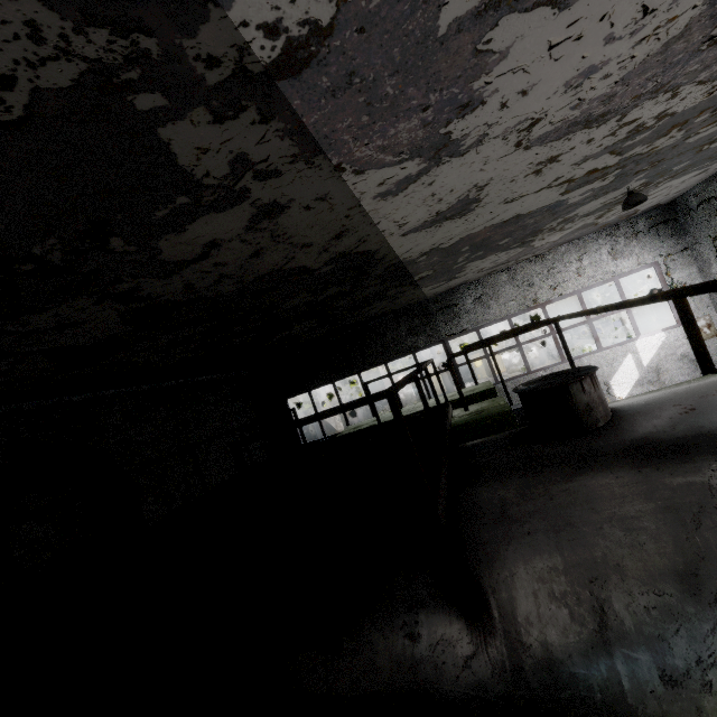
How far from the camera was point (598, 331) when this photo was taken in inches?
1763

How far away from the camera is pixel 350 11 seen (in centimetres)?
212

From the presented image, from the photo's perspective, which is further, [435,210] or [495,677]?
[435,210]

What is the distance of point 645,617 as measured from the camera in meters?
2.12

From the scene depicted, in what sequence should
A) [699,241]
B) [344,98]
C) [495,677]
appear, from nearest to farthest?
[495,677], [344,98], [699,241]

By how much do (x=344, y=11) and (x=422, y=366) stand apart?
9.72 feet

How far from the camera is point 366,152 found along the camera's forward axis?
3539mm

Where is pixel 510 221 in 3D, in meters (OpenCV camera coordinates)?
(3.31, -2.99, 7.82)

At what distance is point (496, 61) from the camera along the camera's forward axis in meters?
2.94

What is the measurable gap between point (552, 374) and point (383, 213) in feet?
10.1

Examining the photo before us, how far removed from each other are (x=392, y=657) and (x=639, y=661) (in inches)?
58.8

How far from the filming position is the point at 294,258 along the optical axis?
5.52 m

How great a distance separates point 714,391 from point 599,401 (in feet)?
2.80

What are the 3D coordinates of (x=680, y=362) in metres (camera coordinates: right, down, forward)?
(11.61, 0.14, 12.92)

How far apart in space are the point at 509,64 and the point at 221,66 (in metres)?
2.38

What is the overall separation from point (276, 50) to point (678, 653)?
4216mm

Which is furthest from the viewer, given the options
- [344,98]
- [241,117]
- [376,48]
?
[344,98]

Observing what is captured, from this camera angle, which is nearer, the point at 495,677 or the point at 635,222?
the point at 495,677

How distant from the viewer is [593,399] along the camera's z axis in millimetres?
3205

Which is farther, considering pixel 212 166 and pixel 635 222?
pixel 635 222

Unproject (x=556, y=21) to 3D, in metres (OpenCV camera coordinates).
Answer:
(1.52, -2.59, 2.76)

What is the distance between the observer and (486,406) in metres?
9.29

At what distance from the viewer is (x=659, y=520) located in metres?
2.36
